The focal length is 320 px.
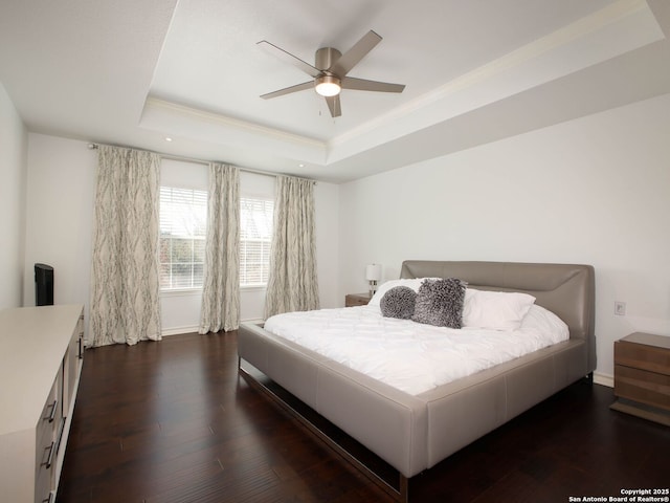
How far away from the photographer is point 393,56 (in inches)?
102

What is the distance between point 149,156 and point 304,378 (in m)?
3.67

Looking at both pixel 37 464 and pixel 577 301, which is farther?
pixel 577 301

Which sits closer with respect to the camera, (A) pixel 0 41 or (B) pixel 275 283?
(A) pixel 0 41

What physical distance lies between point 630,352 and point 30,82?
16.4 ft

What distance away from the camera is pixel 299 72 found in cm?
284

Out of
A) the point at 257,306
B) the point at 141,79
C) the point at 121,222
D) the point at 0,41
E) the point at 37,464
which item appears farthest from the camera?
the point at 257,306

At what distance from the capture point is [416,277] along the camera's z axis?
4230 millimetres

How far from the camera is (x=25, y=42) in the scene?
2.06m

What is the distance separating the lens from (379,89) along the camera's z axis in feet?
7.96

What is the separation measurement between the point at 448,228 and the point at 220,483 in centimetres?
354

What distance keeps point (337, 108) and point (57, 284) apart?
3.80 metres

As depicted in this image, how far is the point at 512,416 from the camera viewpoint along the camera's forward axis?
6.46 feet

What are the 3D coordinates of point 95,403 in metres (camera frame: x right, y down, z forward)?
(-1.83, 1.16, 2.46)

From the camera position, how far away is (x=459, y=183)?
158 inches

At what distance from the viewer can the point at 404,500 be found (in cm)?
148

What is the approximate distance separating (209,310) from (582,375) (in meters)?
4.31

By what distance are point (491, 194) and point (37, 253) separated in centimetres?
523

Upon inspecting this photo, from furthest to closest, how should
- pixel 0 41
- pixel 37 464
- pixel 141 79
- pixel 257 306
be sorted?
1. pixel 257 306
2. pixel 141 79
3. pixel 0 41
4. pixel 37 464

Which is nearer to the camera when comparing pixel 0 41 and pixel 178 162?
pixel 0 41

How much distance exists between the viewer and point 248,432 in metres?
2.09

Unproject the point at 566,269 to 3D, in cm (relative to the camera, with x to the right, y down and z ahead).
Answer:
(210, 17, 292)

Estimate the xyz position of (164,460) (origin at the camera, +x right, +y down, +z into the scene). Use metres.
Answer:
(-0.95, 1.17, 1.80)
